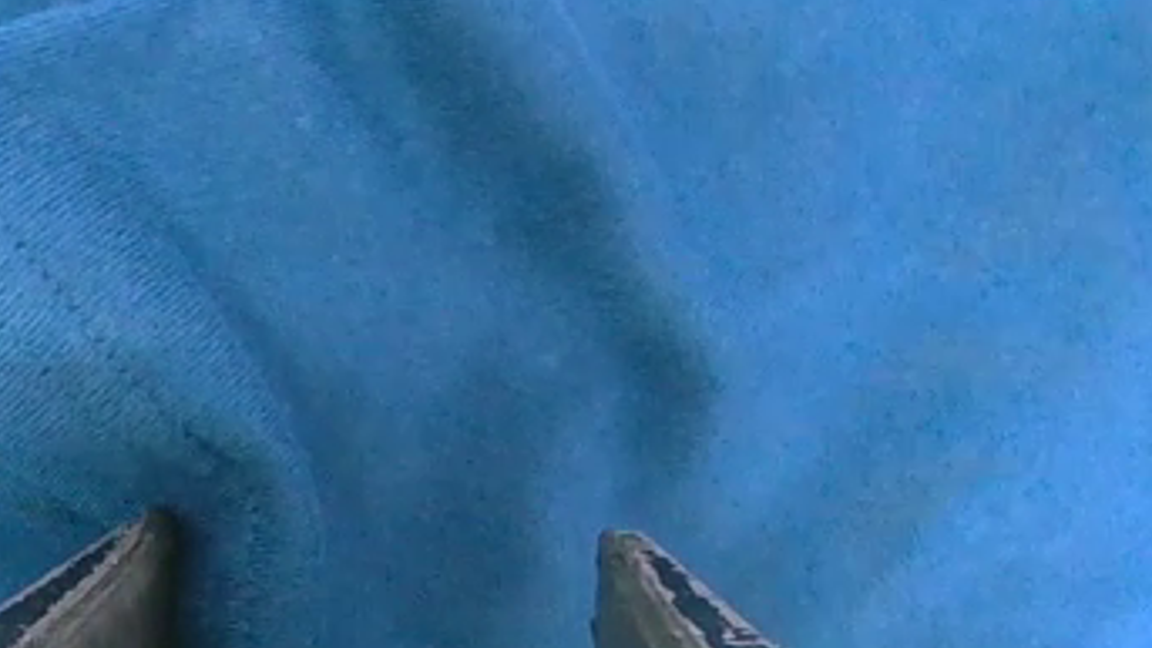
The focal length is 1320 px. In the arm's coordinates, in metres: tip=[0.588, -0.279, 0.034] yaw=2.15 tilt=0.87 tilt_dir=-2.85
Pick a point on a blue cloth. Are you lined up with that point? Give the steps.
Blue cloth: at (421, 85)
Spot straight below the gripper: (375, 549)
Error right in the image: about 0.003 m
Error up in the image: about 0.053 m
Image right, in the arm's axes = (cos(yaw), sin(yaw)) = (cos(2.15), sin(2.15)) = (-0.547, 0.837)
Image up, in the arm's axes = (-sin(yaw), cos(yaw)) = (-0.837, -0.547)
Move = error right * image right + error up * image up = 0.003 * (-0.547, 0.837) + 0.053 * (-0.837, -0.547) = (-0.046, -0.026) m
Target = tip + move = (0.588, -0.279) + (-0.046, -0.026) = (0.542, -0.305) m
Length of the move = sqrt((-0.046)^2 + (-0.026)^2) = 0.053 m
Lined up (within 0.02 m)? 0.053 >= 0.02, so no
